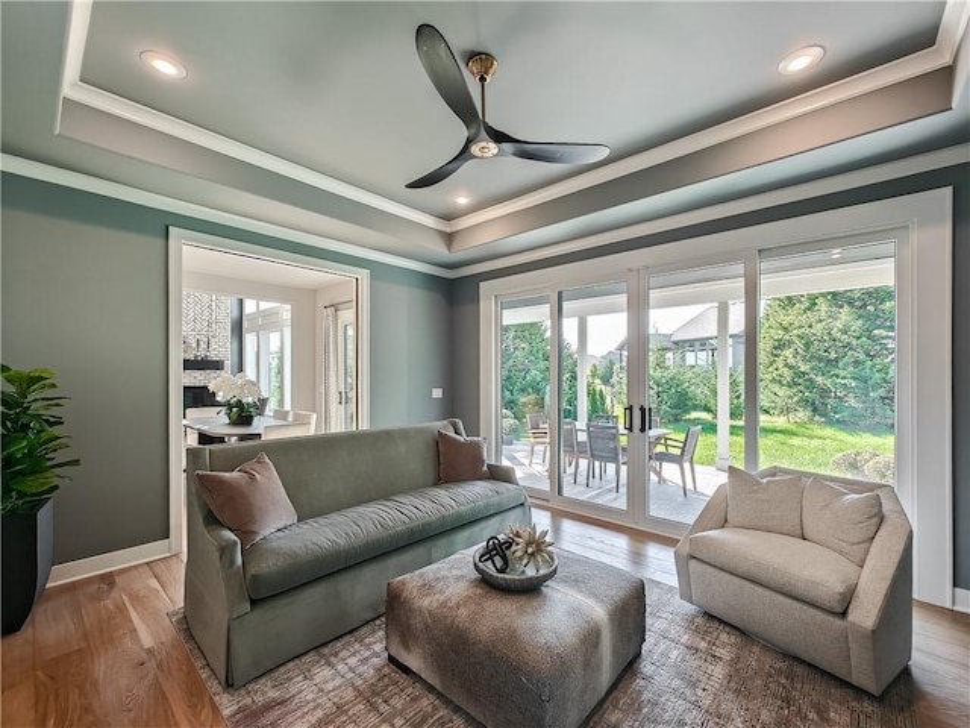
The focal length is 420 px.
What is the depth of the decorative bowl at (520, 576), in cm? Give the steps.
Edge pixels: (473, 564), (556, 573)
Real size ≈ 35.2 cm
Apparent size = √((556 − 473)² + (573 − 564)²) = 83 px
Depth = focal length × real size / apparent size = 420 × 35.2 / 83 = 178.1 cm
